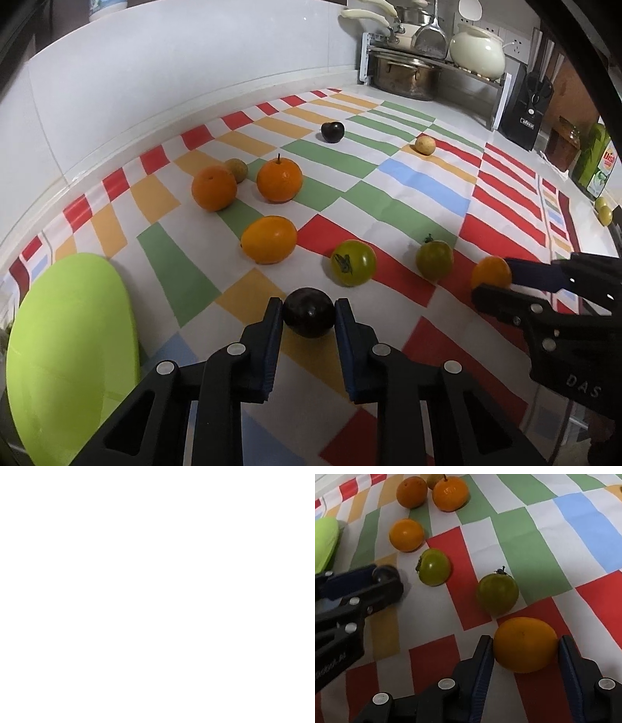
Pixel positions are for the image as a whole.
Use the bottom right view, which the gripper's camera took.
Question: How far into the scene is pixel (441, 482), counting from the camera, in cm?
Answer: 22.0 cm.

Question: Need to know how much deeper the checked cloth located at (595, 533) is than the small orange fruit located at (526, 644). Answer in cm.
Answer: 6.5 cm.

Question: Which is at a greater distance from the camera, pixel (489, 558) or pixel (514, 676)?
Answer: Pixel (489, 558).

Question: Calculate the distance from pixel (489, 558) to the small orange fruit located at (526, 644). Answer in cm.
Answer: 9.8 cm.

